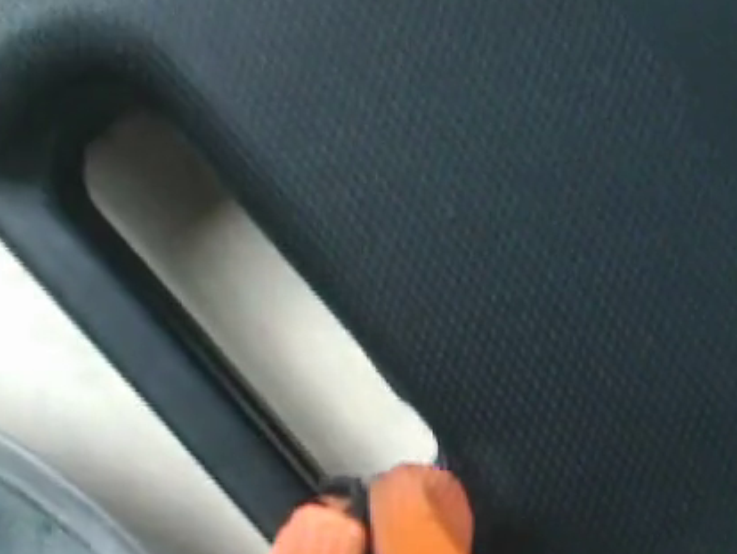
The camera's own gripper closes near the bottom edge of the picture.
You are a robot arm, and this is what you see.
Is the handle cut-out near (251, 316) positioned less than 50 millimetres from the arm's fingertips? Answer yes or no. no
